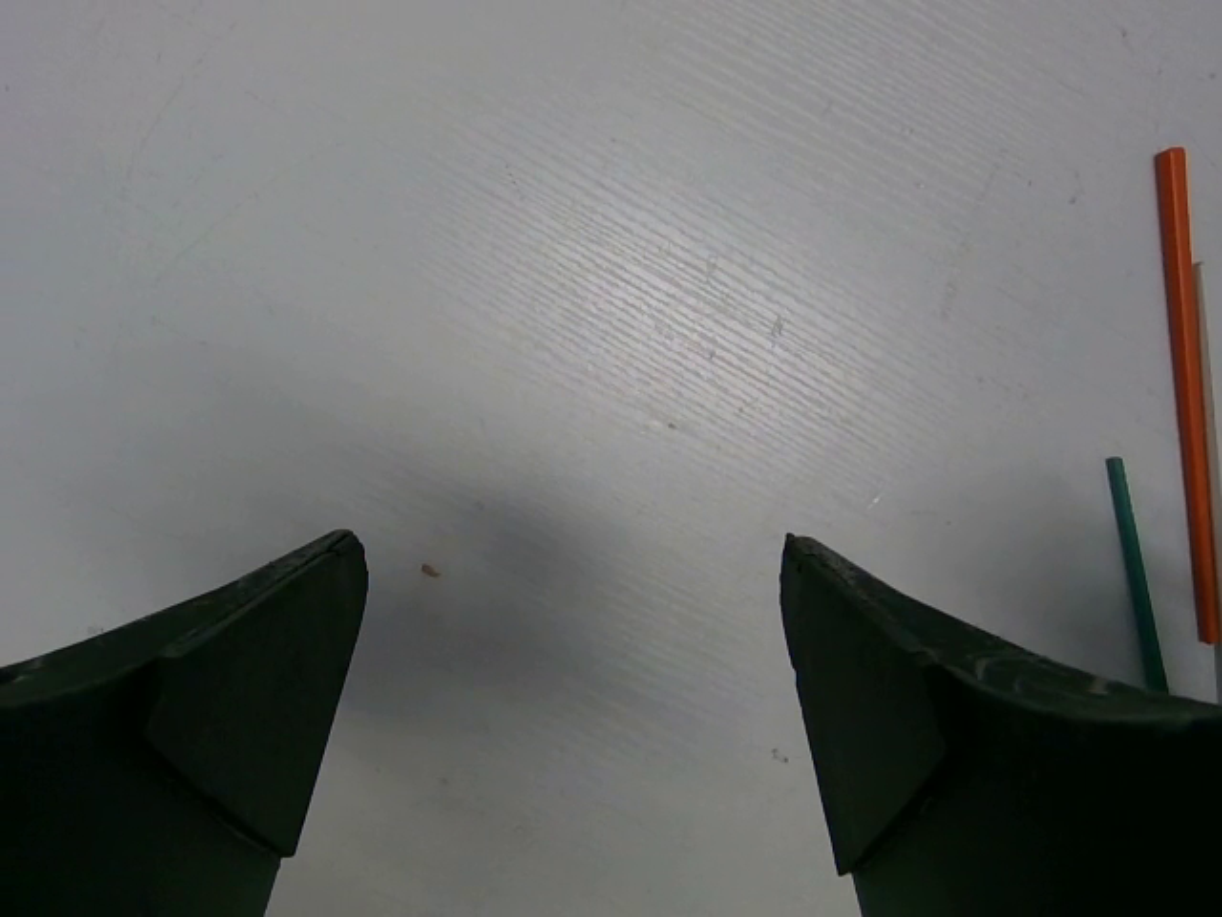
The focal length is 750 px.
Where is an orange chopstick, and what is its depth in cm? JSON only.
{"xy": [1182, 384], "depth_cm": 27.7}
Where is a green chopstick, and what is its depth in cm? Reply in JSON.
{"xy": [1135, 574], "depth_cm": 28.2}
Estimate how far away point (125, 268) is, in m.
0.254
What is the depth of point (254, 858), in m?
0.103
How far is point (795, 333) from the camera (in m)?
0.269
